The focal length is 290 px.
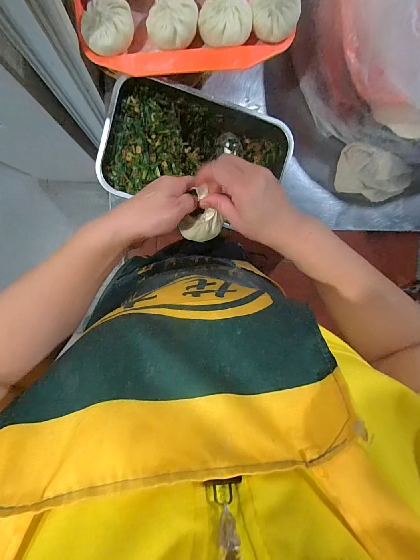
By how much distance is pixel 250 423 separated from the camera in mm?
177

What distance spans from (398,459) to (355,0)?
58.8 cm

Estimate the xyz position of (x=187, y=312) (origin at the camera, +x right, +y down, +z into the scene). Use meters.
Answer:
(-0.019, 0.027, 0.241)

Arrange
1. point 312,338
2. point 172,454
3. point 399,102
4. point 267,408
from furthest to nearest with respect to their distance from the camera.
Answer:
point 399,102
point 312,338
point 267,408
point 172,454

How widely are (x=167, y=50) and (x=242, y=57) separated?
0.10m

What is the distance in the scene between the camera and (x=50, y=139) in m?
1.13

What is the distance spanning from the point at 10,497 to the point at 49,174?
1347mm

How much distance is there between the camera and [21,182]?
1206mm

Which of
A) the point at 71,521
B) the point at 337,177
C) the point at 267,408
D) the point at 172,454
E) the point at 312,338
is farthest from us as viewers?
the point at 337,177

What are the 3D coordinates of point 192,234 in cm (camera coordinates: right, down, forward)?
(-2.3, -5.8, 36.7)

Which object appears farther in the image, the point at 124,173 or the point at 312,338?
the point at 124,173

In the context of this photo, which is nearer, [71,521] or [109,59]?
[71,521]

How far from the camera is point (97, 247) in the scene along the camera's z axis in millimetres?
275

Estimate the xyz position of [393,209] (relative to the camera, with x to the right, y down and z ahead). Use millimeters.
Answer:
(390, -151, 624)

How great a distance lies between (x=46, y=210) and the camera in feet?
4.25

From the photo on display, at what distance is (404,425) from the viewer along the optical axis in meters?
0.18

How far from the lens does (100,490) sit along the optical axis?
0.14m

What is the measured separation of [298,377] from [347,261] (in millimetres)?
174

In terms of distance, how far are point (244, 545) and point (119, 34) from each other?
0.51 metres

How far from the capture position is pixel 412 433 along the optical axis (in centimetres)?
17.7

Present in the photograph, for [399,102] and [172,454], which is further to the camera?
[399,102]

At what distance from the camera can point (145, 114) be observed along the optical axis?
16.46 inches

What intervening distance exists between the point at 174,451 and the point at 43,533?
0.07 m
